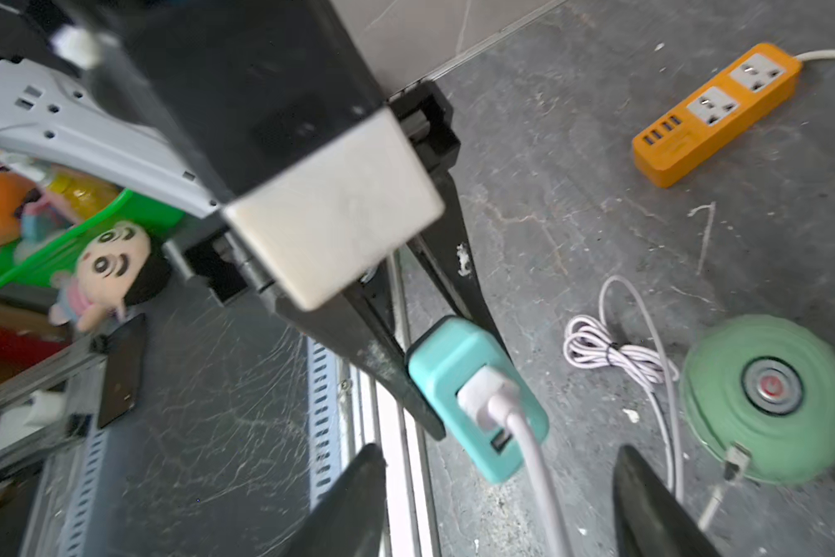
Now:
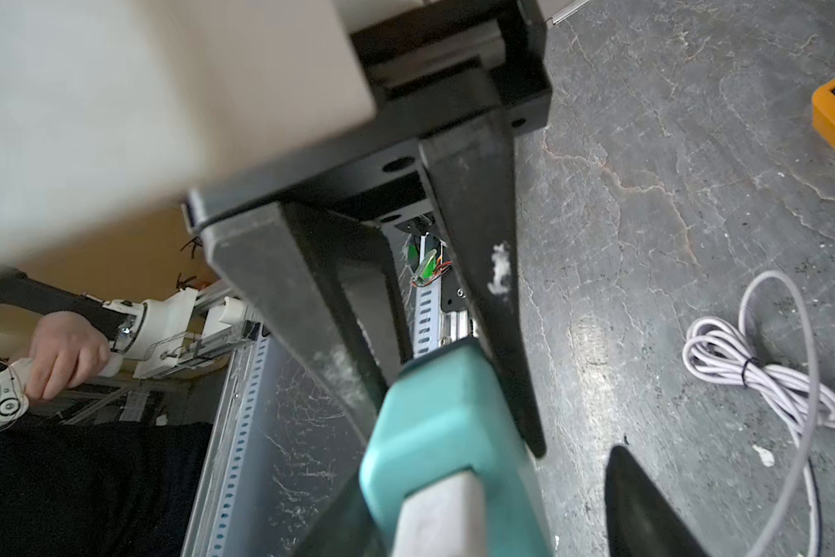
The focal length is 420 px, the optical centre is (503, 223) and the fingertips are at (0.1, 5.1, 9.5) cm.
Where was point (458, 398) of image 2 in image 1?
[468, 333]
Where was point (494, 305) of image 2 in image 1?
[464, 282]
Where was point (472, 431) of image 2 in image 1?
[482, 345]
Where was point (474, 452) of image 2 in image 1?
[486, 356]
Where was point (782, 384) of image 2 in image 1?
[633, 359]
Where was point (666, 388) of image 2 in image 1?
[555, 381]
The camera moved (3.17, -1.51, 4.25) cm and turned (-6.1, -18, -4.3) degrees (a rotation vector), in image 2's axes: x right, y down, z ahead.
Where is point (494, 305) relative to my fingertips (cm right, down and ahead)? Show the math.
In image 1: (464, 282)
Lens distortion: small
Without the rotation = (464, 282) rotated by (6.1, 18, 4.3) degrees = (595, 239)
Shift in x = 595 − 494 = 101 px
Pixels from centre = 595 − 503 = 92 px
Depth = (focal length × move right − pixels from centre × move ahead) / shift = (420 × 3.17 − 92 × 4.25) / 101 = (1331.4 − 391) / 101 = 940.4 / 101 = 9.3 cm
Right of the camera = (x − centre x) × depth / focal length = (494 − 503) × 9.3 / 420 = -0.2 cm
Down from the camera = (y − centre y) × depth / focal length = (305 − 223) × 9.3 / 420 = 1.8 cm
Offset = (right, down, depth) − fingertips = (-0.2, 1.8, 9.3) − (0.1, 5.1, 9.5) = (-0.3, -3.3, -0.2) cm
Between the fingers? no
